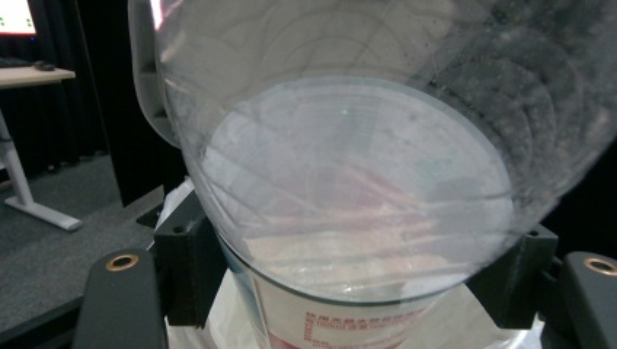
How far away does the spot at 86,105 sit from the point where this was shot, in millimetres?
2149 mm.
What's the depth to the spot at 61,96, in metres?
1.973 m.
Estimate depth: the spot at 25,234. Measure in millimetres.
1500 mm.
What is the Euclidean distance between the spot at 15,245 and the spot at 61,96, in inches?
39.3 in.
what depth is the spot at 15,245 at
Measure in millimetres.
1436 mm.
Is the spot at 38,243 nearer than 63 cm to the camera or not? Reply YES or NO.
NO.
